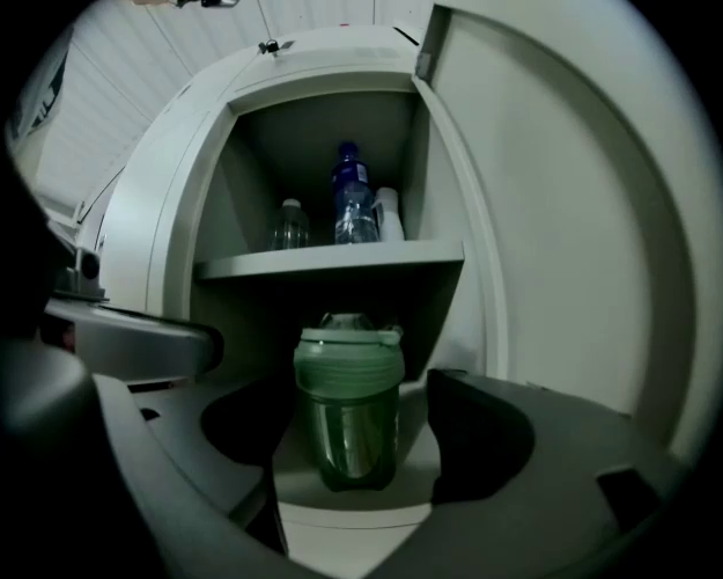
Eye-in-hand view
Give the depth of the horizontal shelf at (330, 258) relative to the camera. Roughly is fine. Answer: 15 centimetres.
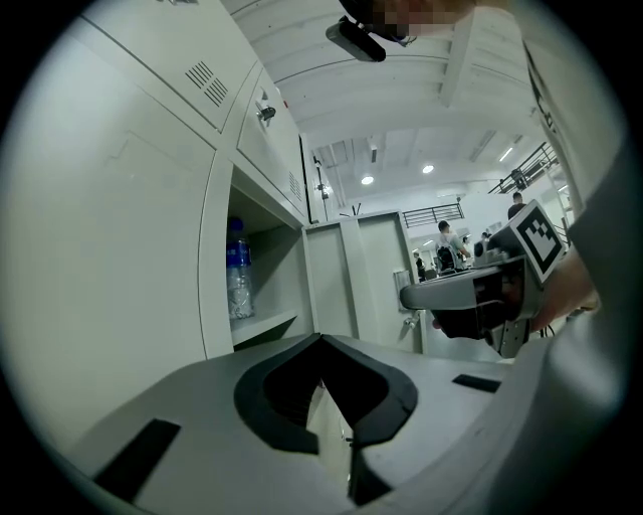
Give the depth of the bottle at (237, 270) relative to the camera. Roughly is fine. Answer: 31 centimetres.
